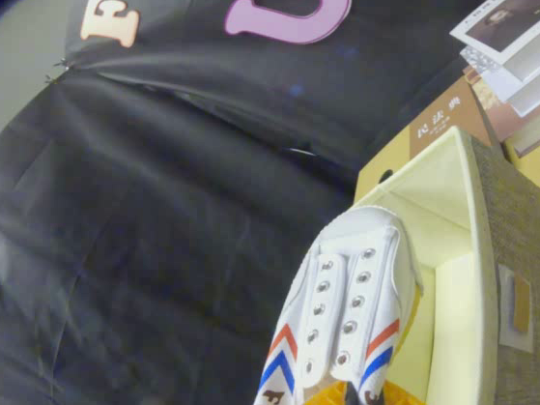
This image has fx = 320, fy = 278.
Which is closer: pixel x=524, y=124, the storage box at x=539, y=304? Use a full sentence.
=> For pixel x=524, y=124 versus the storage box at x=539, y=304, closer to the camera is the storage box at x=539, y=304.
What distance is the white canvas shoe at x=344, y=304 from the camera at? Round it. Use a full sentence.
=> The white canvas shoe at x=344, y=304 lies at roughly 13 cm from the camera.
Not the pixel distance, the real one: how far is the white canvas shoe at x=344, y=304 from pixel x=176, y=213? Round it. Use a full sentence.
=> The vector from the white canvas shoe at x=344, y=304 to pixel x=176, y=213 has a length of 81 cm.
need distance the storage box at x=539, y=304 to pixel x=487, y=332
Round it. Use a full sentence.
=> A string stretched from the storage box at x=539, y=304 to pixel x=487, y=332 would measure 6 cm.
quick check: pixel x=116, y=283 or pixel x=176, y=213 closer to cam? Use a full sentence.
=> Checking pixel x=116, y=283 against pixel x=176, y=213, the one with less depth is pixel x=116, y=283.
